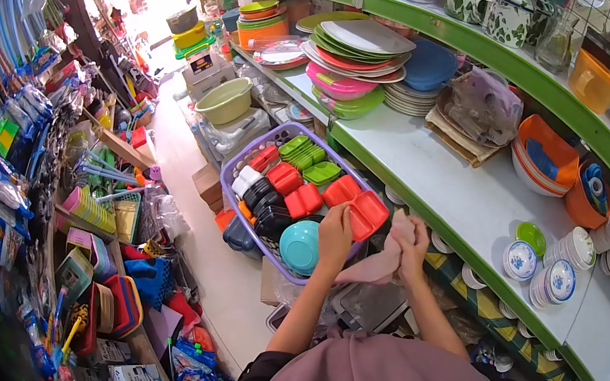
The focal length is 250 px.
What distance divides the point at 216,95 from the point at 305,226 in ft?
2.314

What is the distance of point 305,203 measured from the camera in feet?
2.161

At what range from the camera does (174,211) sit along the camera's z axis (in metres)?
1.599

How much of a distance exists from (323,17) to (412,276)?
917mm

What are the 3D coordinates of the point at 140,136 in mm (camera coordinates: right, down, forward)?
(-1525, -452, 1879)

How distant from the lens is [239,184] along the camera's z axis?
30.39 inches

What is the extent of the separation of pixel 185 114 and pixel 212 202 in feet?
2.201

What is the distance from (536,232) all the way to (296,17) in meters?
1.174

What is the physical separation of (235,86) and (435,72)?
773 millimetres

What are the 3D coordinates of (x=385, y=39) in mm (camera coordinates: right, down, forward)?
(199, -395, 536)

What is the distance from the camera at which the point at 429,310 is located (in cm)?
38.1

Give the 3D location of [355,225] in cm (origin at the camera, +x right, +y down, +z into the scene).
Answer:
(10.2, 7.3, 50.0)

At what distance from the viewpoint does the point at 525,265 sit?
1.169ft

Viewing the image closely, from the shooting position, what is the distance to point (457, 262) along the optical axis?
53.6 centimetres

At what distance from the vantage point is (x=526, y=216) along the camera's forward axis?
44.3 cm

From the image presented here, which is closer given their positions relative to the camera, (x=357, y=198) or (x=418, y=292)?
(x=418, y=292)

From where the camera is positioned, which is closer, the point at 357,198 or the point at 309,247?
the point at 357,198

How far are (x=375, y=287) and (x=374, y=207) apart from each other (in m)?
0.364

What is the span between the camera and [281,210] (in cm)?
66.2

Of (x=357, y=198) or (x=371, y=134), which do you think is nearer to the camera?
(x=357, y=198)

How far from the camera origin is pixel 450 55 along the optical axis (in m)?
0.510
